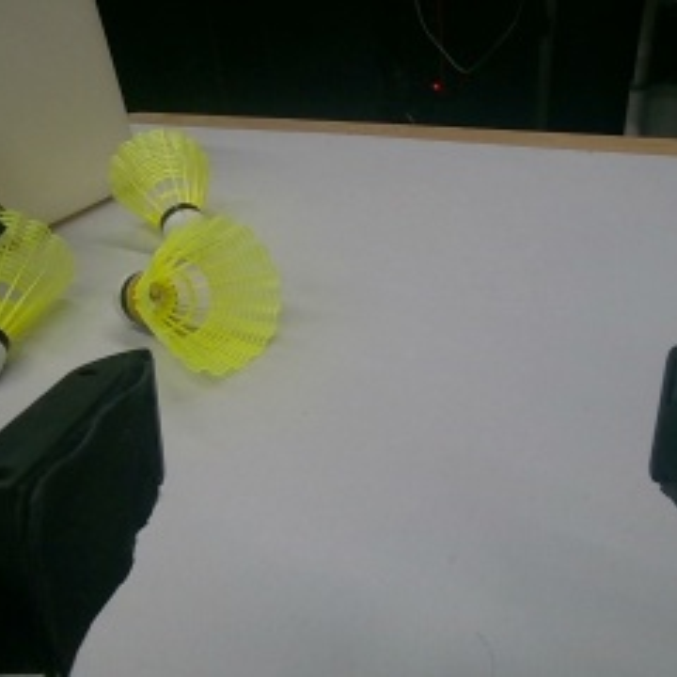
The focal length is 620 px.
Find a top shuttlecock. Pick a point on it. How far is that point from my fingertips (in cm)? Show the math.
Where the fingertips would meet: at (402, 374), depth: about 11.2 cm
Top shuttlecock: at (159, 162), depth: about 37.0 cm
Forward = object depth - fingertip depth = 37.0 - 11.2 = 25.8 cm
Right of the fingertips: about -12.7 cm
Down from the fingertips: about -11.3 cm
Distance = sqrt(forward^2 + right^2 + down^2) = sqrt(25.8^2 + (-12.7)^2 + (-11.3)^2) = 30.9 cm
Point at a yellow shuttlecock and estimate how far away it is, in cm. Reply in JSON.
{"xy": [1, 289], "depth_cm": 28.2}
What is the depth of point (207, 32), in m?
1.831
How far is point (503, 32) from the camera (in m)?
1.689
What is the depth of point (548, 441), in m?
0.207
